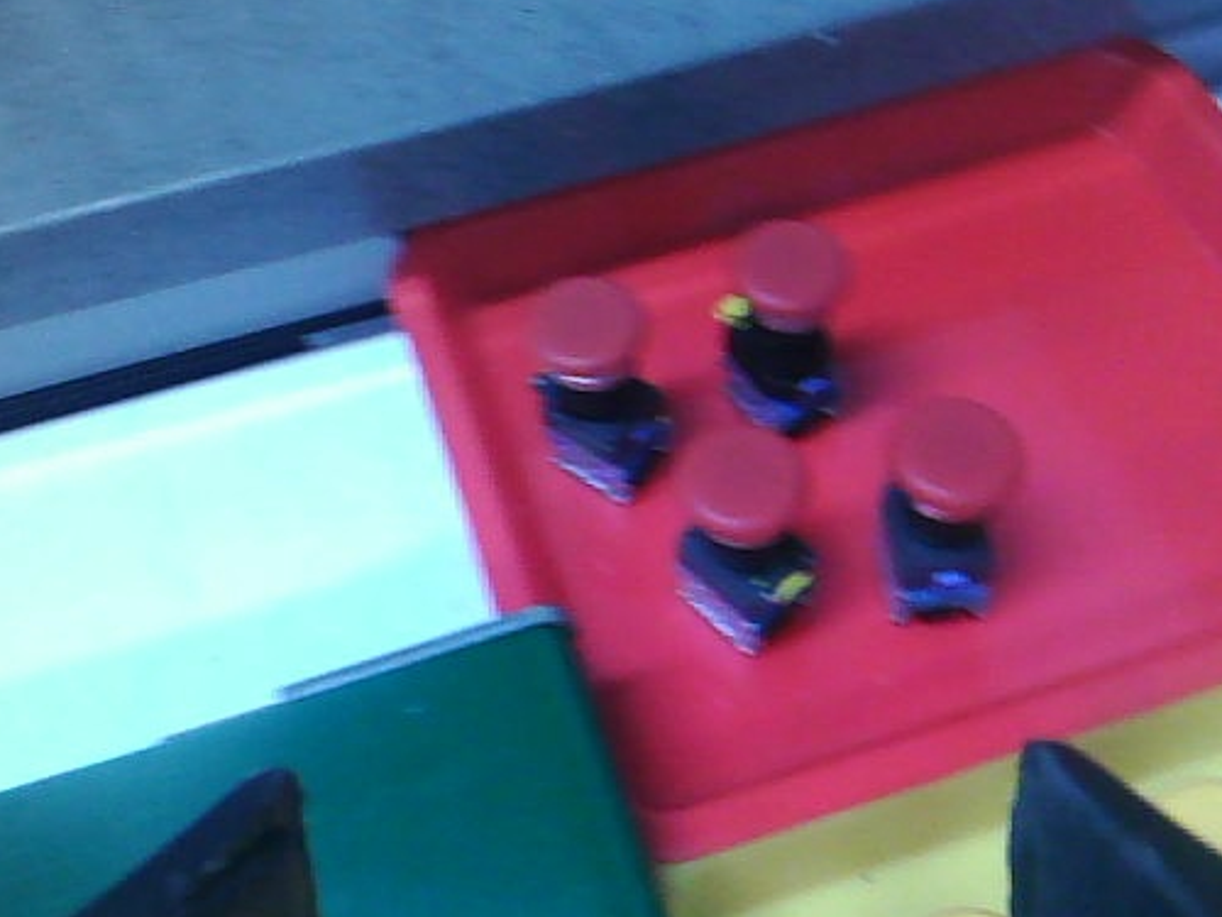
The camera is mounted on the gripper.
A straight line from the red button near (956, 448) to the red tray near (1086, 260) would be 17.7 centimeters long.
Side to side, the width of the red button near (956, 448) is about 3.5 centimeters.
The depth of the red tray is 47.2 centimeters.
